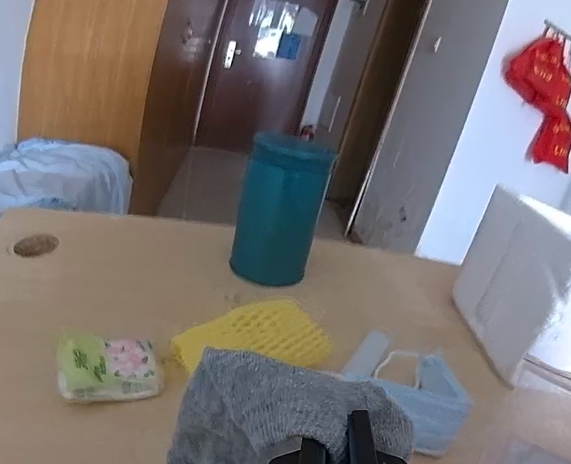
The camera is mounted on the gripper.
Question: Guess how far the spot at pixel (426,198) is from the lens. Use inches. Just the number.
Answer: 67.5

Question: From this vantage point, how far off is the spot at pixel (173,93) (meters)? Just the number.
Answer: 2.061

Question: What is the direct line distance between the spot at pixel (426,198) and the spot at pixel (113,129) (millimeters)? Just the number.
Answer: 1357

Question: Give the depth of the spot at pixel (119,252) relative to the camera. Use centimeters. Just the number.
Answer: 41.5

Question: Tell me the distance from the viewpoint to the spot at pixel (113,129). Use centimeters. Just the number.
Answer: 146.3

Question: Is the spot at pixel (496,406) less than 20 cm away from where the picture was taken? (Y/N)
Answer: N

